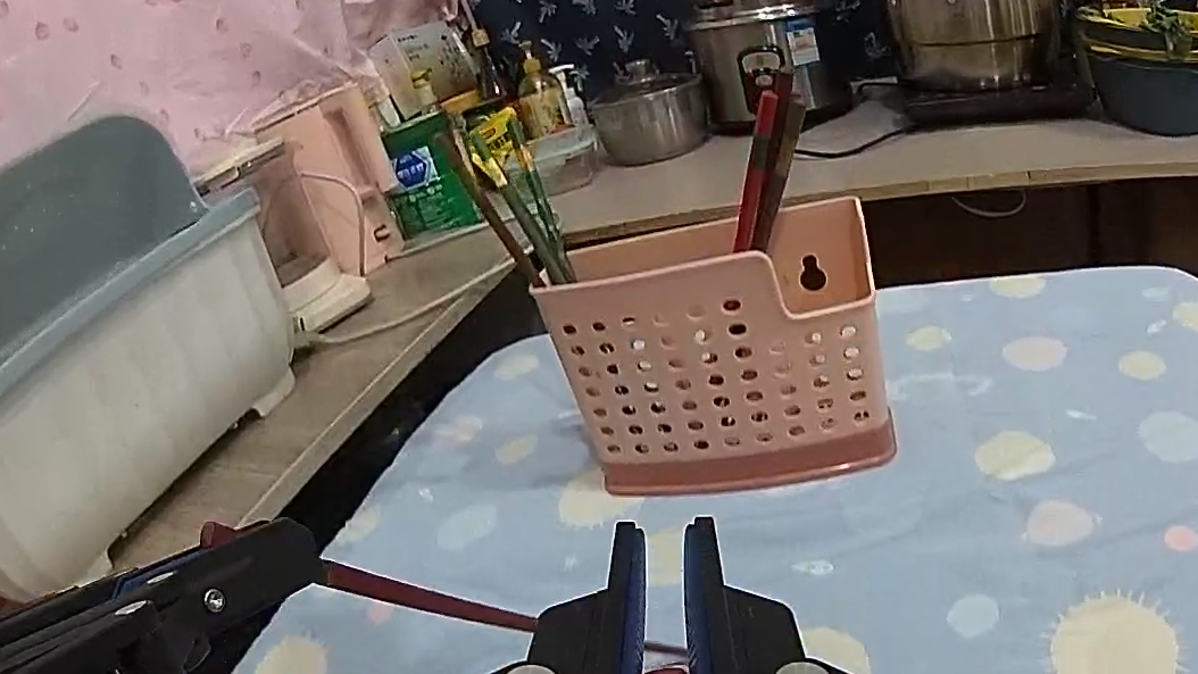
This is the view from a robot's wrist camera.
[request] Is the pink perforated utensil basket at column 716, row 369 too wide to go between the gripper's fingers at their full opening of 10 inches? Write 1 for yes and 0 for no.
[reply] 0
[request] How must the red chopstick at column 754, row 180 translate in the camera frame (left/right, up/down, forward/back) to arrive where the pink perforated utensil basket at column 716, row 369 is? Use inches.
[reply] 0.6 inches left; 3.6 inches down; 2.1 inches forward
